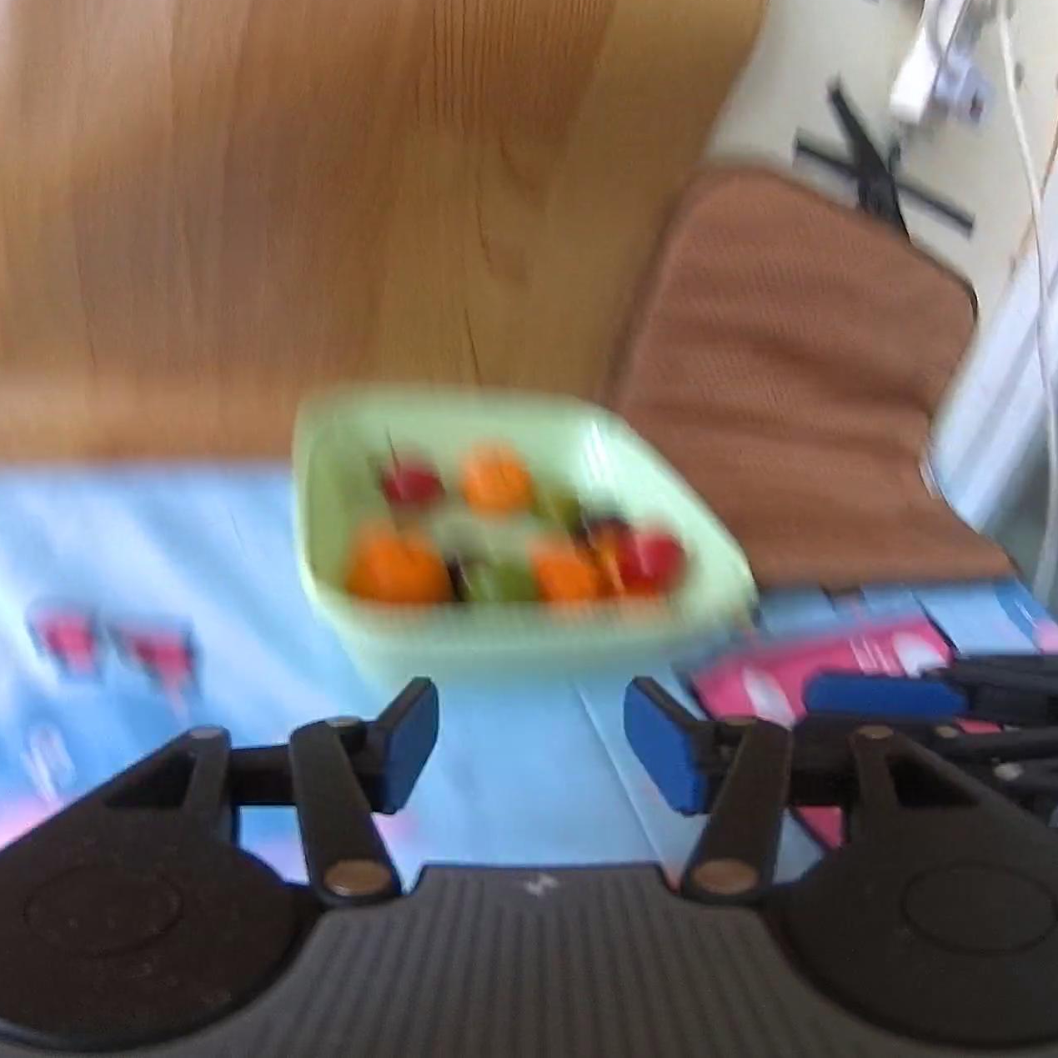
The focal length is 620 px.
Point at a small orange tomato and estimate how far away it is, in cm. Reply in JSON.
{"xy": [494, 480], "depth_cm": 31.3}
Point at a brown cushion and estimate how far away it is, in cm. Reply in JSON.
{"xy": [796, 352], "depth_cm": 41.7}
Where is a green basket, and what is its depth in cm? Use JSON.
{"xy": [569, 442], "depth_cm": 34.1}
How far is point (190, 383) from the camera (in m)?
0.318
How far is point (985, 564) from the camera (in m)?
0.410
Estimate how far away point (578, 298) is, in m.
0.368
